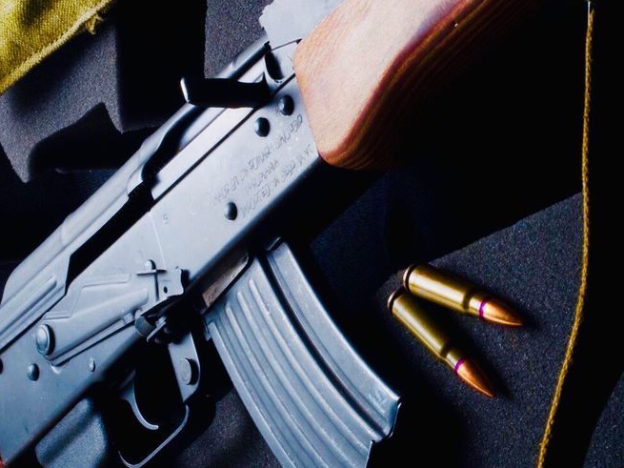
* **closest to lens, the spot at pixel [47, 330] or the loose ammunition round at [458, 295]:** the loose ammunition round at [458, 295]
* **the spot at pixel [53, 131] distance from lens:** 79.4 cm
* **the spot at pixel [473, 289] depth from viewpoint:** 58.9 cm
* **the spot at pixel [350, 274] depth estimate:** 69.1 cm
* **dist the loose ammunition round at [458, 295] to the spot at pixel [350, 274]:** 10.8 cm
